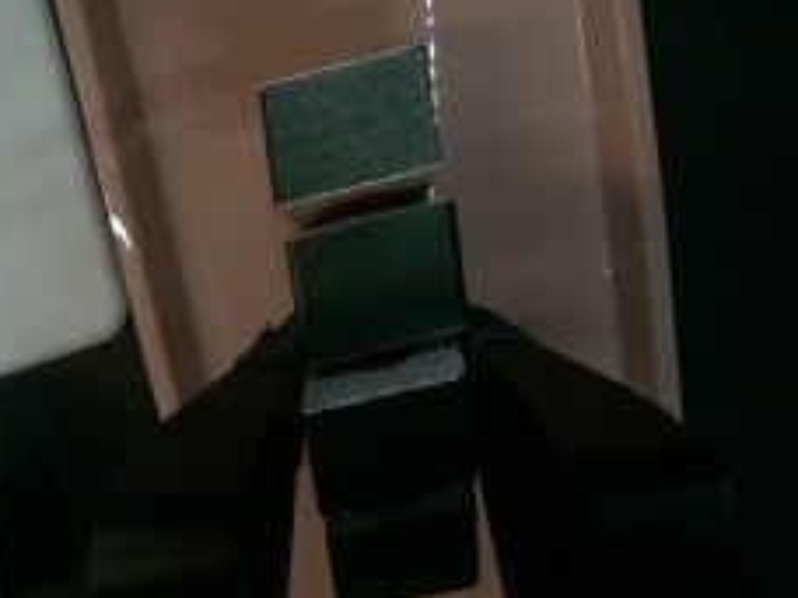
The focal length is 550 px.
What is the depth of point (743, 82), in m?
0.162
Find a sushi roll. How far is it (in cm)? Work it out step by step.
Location: (379, 281)
Endpoints: (298, 304), (461, 261)
Apparent span = √((461 − 298)² + (304 − 261)²) = 169 px
Physical span ≈ 3.2 cm
Distance = focal length × physical span ÷ apparent span = 550 × 3.2 ÷ 169 = 10.4 cm
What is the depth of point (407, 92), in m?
0.105
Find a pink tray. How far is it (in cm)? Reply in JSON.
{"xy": [152, 141], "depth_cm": 16.2}
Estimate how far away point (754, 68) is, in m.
0.162
